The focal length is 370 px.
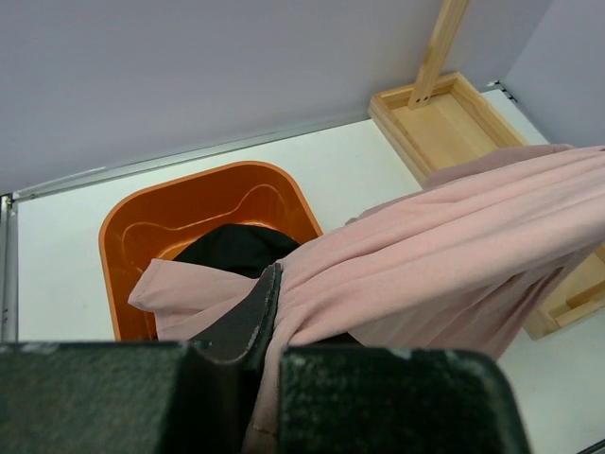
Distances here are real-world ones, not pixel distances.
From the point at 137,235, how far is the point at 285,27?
418 millimetres

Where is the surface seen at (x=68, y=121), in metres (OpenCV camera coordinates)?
(-0.399, -0.189, 0.633)

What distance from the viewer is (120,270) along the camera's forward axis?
50.1cm

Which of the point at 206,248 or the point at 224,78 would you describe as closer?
the point at 206,248

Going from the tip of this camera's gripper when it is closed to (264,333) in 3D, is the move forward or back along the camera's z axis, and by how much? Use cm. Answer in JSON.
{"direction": "back", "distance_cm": 6.8}

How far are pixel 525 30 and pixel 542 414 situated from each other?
2.580 ft

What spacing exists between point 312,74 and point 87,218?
50.9 cm

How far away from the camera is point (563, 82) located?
31.83 inches

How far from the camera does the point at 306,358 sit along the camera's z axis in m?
0.033

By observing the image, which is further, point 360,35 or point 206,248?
point 360,35

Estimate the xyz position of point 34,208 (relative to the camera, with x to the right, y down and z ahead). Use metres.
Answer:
(-0.502, -0.043, 0.694)

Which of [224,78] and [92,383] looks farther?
[224,78]

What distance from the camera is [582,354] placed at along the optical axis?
1.972 ft

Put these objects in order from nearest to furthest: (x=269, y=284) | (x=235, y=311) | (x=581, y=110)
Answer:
1. (x=235, y=311)
2. (x=269, y=284)
3. (x=581, y=110)

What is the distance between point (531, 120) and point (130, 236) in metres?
0.933

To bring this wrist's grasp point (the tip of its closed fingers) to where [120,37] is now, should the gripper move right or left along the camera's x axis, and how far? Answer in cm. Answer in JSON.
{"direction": "left", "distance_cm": 26.3}

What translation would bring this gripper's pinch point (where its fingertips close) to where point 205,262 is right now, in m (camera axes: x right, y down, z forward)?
(-0.111, 0.021, 0.304)

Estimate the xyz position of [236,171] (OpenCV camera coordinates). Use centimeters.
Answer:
(-9.6, -9.0, 56.2)

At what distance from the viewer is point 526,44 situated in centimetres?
86.3

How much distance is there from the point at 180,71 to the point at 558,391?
798 mm

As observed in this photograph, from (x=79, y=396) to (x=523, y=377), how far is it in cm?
69.5

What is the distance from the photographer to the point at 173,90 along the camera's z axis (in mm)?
652

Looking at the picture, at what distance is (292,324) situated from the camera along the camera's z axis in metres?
0.087

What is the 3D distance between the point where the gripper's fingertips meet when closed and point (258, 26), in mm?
580

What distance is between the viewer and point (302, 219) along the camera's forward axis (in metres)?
0.531

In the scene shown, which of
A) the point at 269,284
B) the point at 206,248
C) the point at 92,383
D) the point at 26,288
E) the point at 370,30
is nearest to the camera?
the point at 92,383

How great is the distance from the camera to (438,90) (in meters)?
0.869
